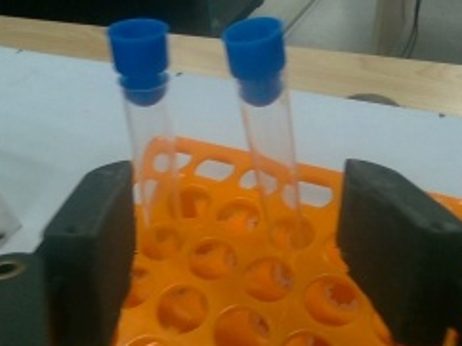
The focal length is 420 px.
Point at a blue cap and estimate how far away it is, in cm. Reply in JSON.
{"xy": [254, 35], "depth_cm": 10.6}
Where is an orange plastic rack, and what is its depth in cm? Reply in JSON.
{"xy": [254, 345], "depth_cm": 13.3}
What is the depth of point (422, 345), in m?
0.08
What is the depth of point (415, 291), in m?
0.07
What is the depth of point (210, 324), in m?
0.14
